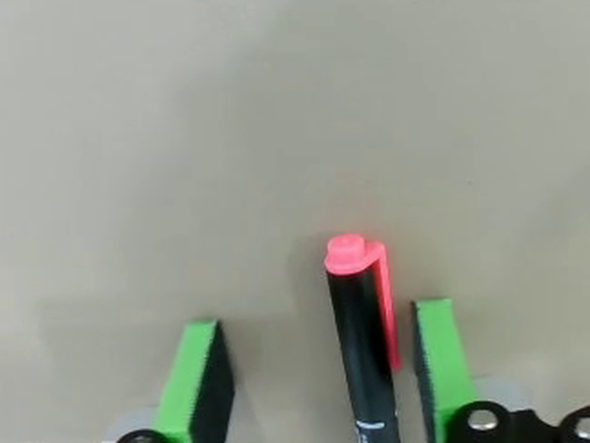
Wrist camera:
Which is further into the scene, the spot at pixel column 81, row 188 or the spot at pixel column 10, row 423? Answer: spot at pixel column 10, row 423
How far into the scene is the spot at pixel column 153, row 314, counting from the camera, in centimeters? Just the number. Answer: 15.9
Give me the depth of the spot at pixel column 554, row 394. (in centimeters) Just the number. Answer: 16.6
distance from camera to the spot at pixel column 523, row 309, in centimeters? Just the number. Answer: 15.5
distance from camera to the spot at pixel column 499, row 385, in centimeters? Just the number. Answer: 12.5
camera to the spot at pixel column 241, row 274 distance pls
(in centimeters) Just the number. Answer: 15.3
